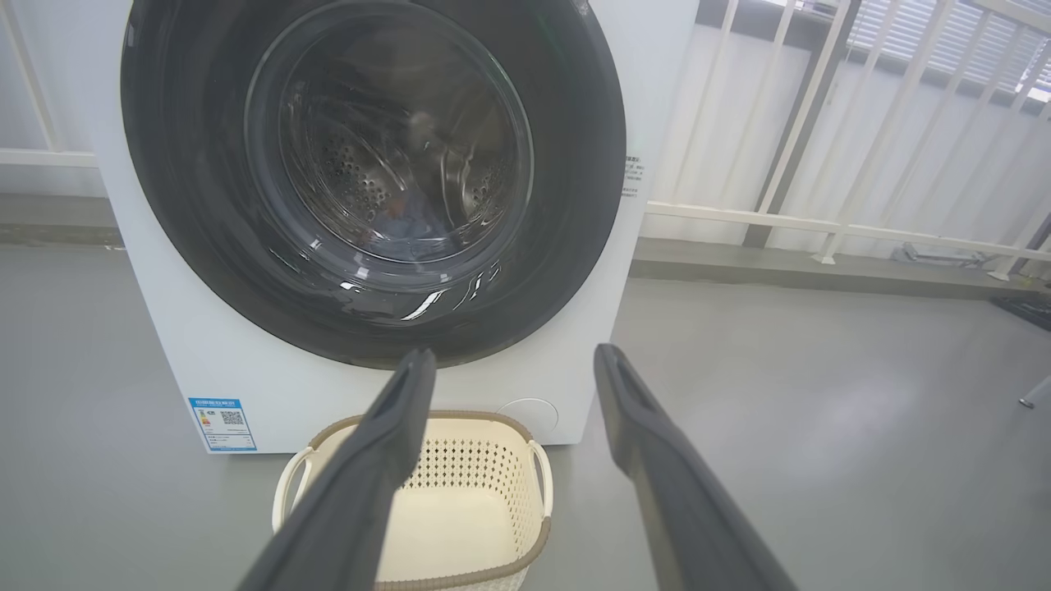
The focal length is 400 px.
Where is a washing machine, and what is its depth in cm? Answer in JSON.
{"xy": [447, 247], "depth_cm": 47.6}
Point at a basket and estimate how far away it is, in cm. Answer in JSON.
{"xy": [469, 524], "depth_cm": 52.7}
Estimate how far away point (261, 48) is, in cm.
32.9
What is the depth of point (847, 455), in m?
0.72
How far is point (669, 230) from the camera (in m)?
1.53
